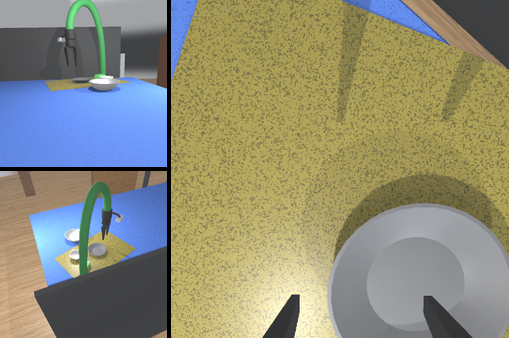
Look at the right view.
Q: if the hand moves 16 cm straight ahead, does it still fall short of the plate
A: No
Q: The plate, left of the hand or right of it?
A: right
